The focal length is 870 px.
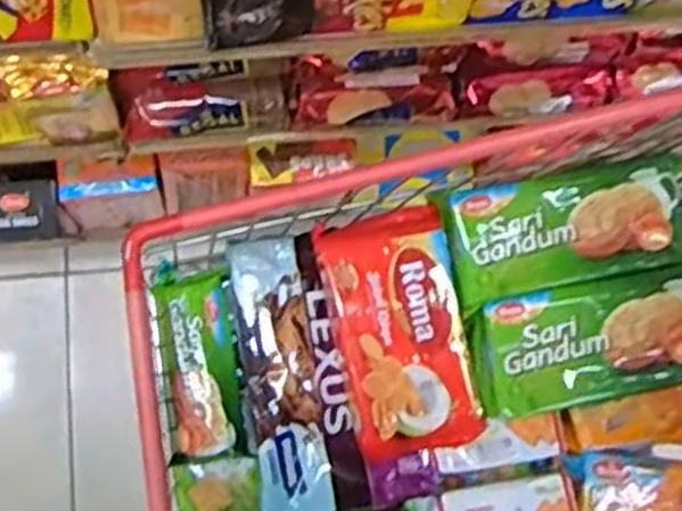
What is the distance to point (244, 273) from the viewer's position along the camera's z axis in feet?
2.513

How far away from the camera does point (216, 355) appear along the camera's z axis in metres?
0.764

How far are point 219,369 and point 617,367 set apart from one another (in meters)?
0.335

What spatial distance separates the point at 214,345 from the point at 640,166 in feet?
1.312

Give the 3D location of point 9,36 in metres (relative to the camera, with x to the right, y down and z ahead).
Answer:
(-0.255, -0.168, 0.633)

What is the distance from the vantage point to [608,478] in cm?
81.6

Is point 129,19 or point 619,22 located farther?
point 619,22

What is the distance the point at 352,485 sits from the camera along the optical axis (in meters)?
0.769

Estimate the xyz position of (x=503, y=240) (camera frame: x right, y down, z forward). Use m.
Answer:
(0.133, -0.014, 0.754)

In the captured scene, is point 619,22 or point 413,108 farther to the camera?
point 413,108

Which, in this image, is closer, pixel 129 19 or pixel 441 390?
pixel 129 19

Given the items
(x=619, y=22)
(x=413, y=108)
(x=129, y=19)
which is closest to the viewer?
(x=129, y=19)

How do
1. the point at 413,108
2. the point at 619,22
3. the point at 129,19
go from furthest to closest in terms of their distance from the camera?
the point at 413,108 > the point at 619,22 > the point at 129,19

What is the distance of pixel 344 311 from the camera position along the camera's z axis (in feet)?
2.413

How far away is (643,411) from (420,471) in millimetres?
216

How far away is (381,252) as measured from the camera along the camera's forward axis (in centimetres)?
75.5

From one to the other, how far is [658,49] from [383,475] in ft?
1.686

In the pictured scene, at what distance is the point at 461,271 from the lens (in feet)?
2.496

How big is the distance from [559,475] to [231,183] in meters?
0.513

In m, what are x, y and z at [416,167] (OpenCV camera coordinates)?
(0.051, -0.063, 0.623)

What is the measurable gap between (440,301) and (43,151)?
17.98 inches

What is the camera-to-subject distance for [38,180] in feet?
3.325

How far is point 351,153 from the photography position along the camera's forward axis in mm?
1054
